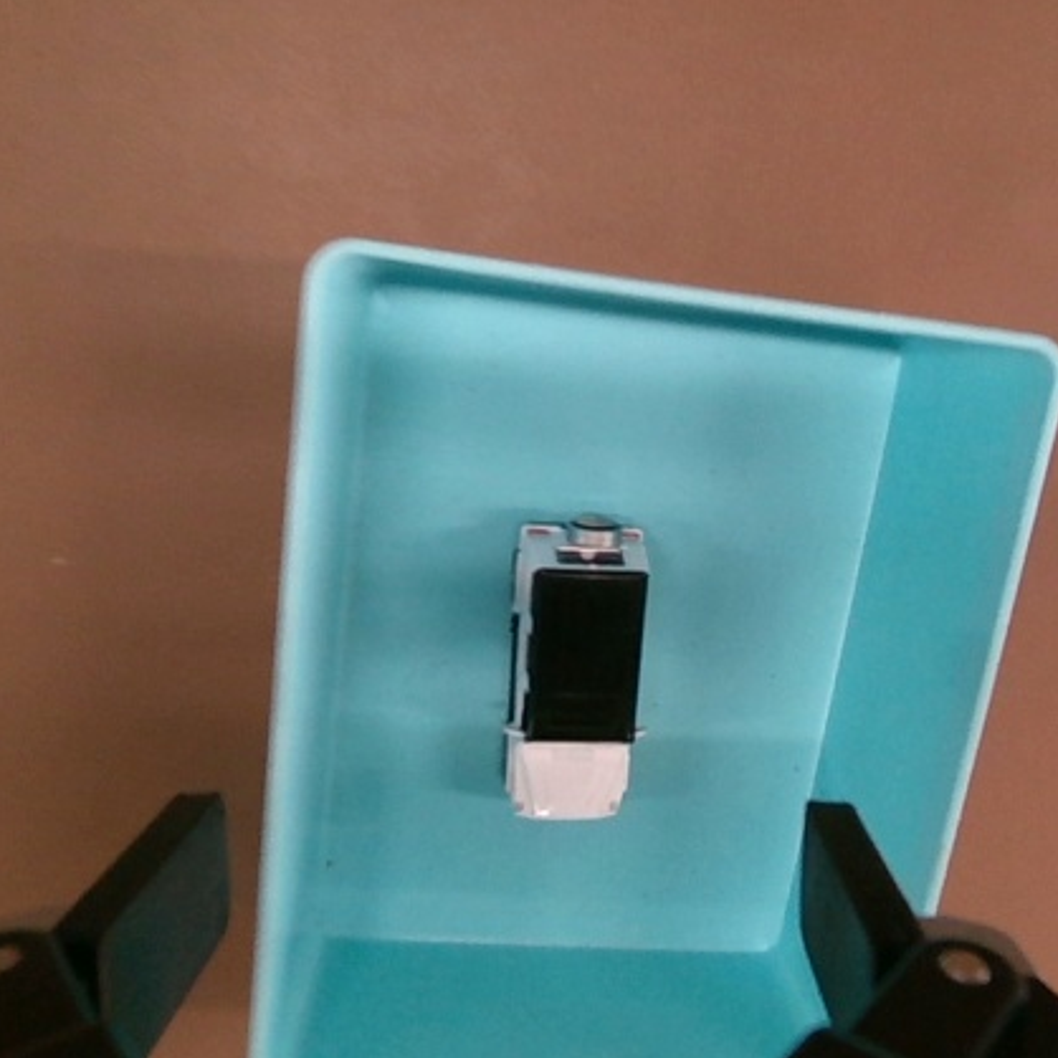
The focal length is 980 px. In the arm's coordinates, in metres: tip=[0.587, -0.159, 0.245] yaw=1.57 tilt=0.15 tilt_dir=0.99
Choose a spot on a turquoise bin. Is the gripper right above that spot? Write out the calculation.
Turquoise bin: at (826, 472)
Spot straight below the gripper: (481, 499)
Error right in the picture ≈ 0.147 m
Error up in the picture ≈ 0.006 m
Picture right, in the arm's axes = (cos(yaw), sin(yaw)) = (cos(1.57), sin(1.57)) = (0.001, 1.000)
Picture up, in the arm's axes = (-sin(yaw), cos(yaw)) = (-1.000, 0.001)
Move = error right × picture right + error up × picture up = 0.147 × (0.001, 1.000) + 0.006 × (-1.000, 0.001) = (-0.006, 0.147) m
Target = tip + move = (0.587, -0.159) + (-0.006, 0.147) = (0.581, -0.012) m
Length of the move = √((-0.006)² + 0.147²) = 0.147 m
Lined up (within 0.02 m)? 0.147 ≥ 0.02, so no
